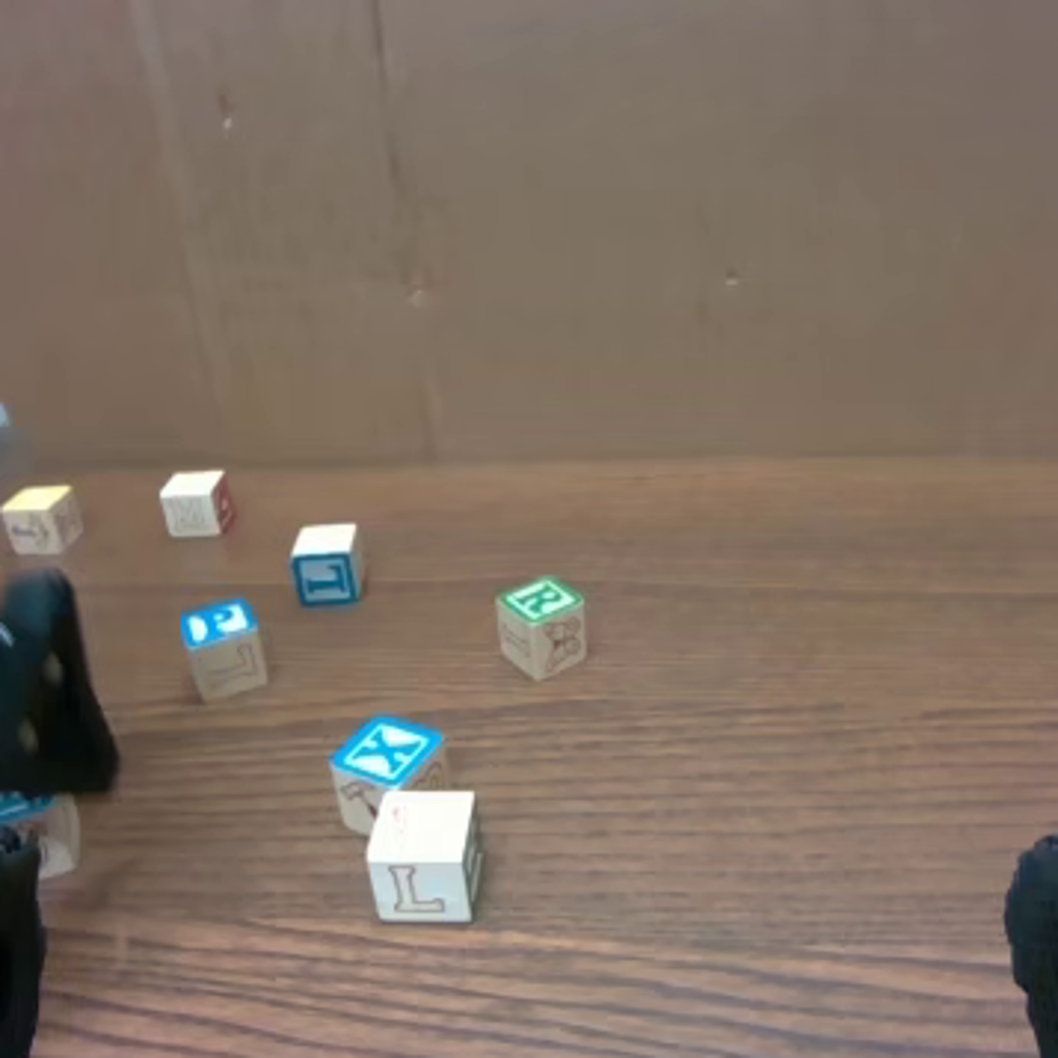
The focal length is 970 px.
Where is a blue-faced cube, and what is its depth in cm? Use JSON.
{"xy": [392, 757], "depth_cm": 33.4}
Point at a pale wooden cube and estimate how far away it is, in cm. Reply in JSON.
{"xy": [425, 843], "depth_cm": 29.9}
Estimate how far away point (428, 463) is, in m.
0.643
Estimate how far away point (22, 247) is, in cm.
62.2
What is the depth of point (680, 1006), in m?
0.275
